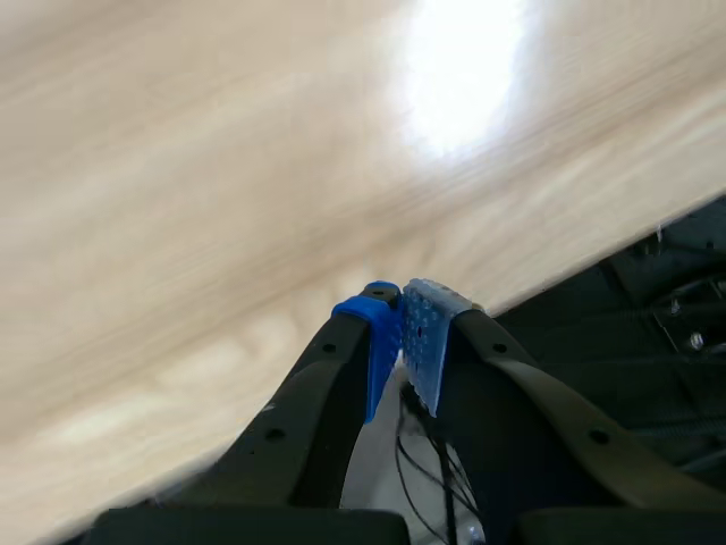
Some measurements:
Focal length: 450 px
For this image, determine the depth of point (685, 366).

Around 356 millimeters.

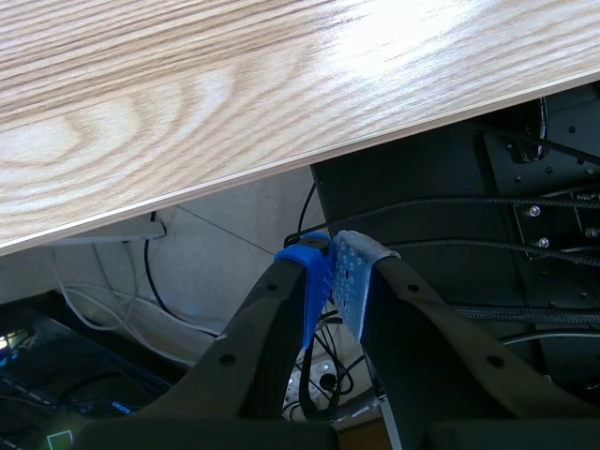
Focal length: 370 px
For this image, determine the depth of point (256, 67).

Around 116 millimeters.

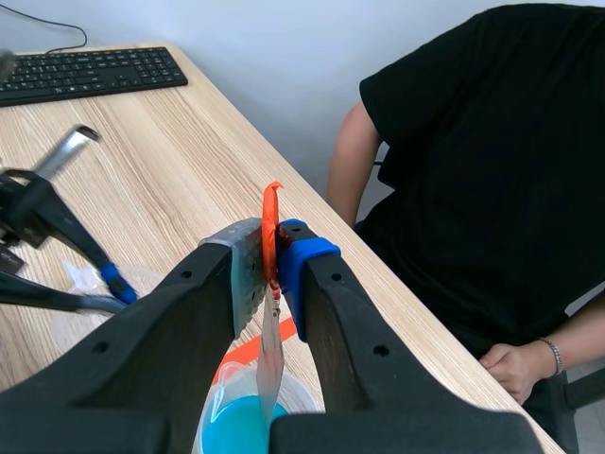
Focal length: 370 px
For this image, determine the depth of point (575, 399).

Around 1080 millimeters.

